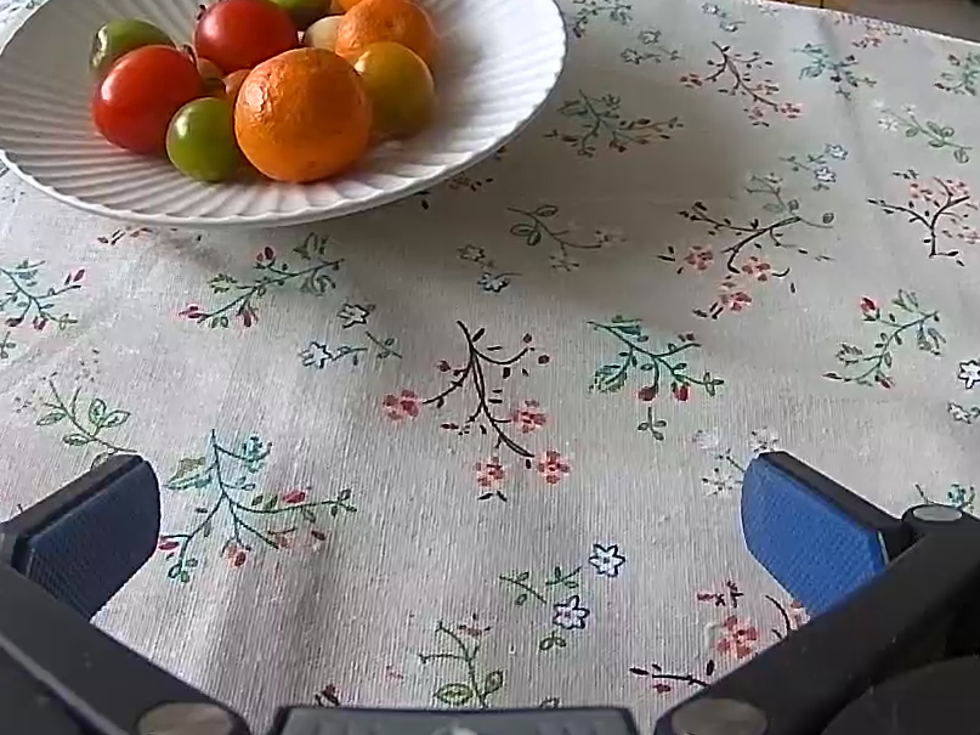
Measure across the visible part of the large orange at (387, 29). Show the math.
Actual span ≈ 3.5 cm
Opposite edges: (339, 25), (437, 34)
Span in the image = √((437 − 339)² + (34 − 25)²) = 98 px
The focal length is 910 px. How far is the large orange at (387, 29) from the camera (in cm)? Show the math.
Depth = focal length × actual span / span in the image = 910 × 3.5 / 98 = 32.5 cm
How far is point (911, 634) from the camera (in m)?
0.07
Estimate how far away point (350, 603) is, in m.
0.21
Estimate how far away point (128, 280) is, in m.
0.28
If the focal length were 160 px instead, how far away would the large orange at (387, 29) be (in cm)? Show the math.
Depth = focal length × actual span / span in the image = 160 × 3.5 / 98 = 5.7 cm
